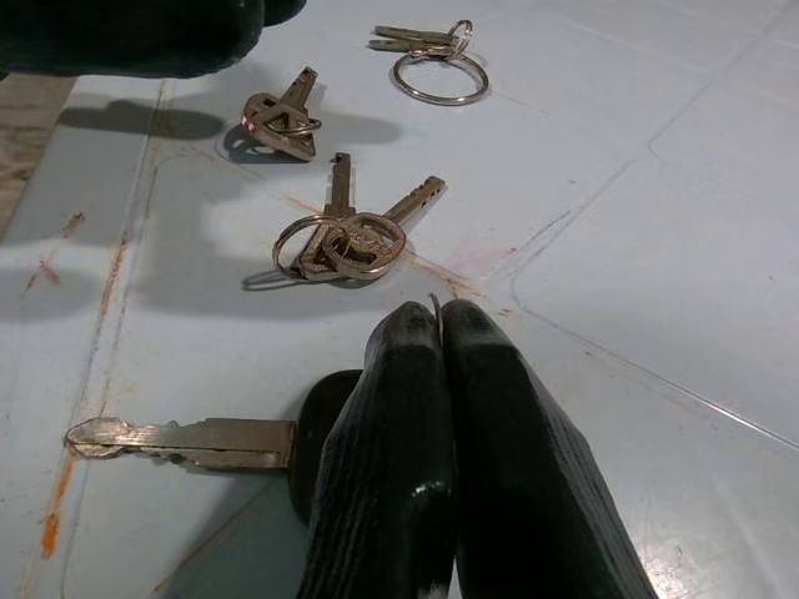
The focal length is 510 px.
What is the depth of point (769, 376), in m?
0.134
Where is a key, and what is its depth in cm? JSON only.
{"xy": [312, 262], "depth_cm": 14.1}
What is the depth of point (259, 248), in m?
0.147
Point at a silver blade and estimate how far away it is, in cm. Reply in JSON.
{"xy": [215, 442], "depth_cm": 10.8}
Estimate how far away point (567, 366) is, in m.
0.132
